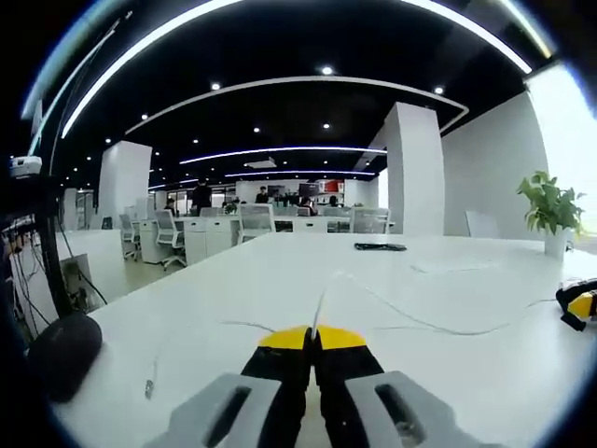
(1) Which has more distance from the camera: the point at <381, 251> or the point at <391, 87>?
Solution: point at <391, 87>
(2) dist the point at <193, 367> to the point at <391, 87> in centimeters? Digits only.
Solution: 333.8
(3) How long would a straight line from the point at <381, 251> to the point at <352, 347> be in centimeters? Digits only.
Solution: 45.4
(4) What distance separates the point at <193, 367> from the camera in centimeters? Digits only.
Solution: 10.1
(5) Roughly how far is the point at <210, 104> from the point at <306, 100> in the actual scene in centimeters? Digits only.
Solution: 181.8
